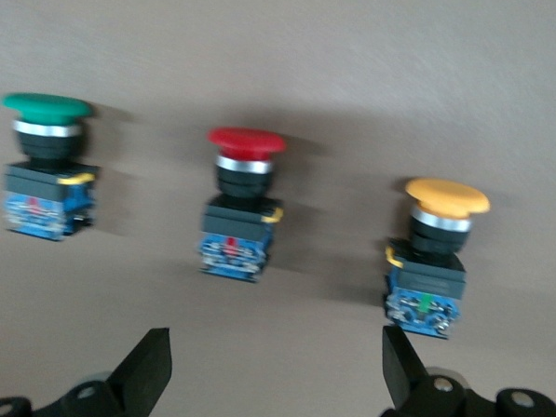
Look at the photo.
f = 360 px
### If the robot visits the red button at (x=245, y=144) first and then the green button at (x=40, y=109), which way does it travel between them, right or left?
left

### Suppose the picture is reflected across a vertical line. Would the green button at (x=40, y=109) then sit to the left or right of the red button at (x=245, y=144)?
right

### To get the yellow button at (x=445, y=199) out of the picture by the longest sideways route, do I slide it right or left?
left

